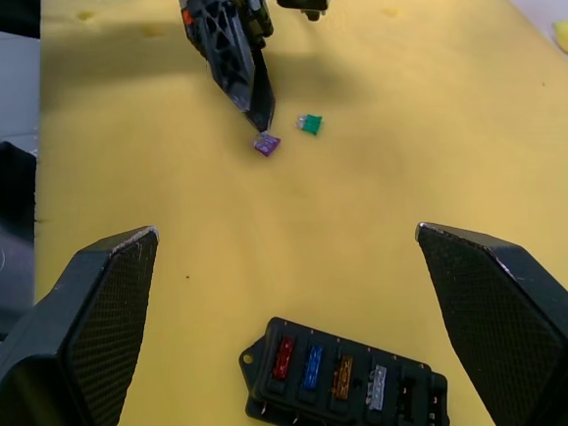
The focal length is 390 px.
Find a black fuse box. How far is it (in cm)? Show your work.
Pixel: (344, 381)
Opposite edges: (240, 360), (449, 425)
Size in pixels = √((449 − 240)² + (425 − 360)²) = 219 px
Actual size ≈ 10.2 cm
Distance from the camera = focal length × actual size / size in pixels = 390 × 10.2 / 219 = 18.2 cm
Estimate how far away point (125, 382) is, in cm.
7.7
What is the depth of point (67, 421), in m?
0.061
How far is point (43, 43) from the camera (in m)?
0.331
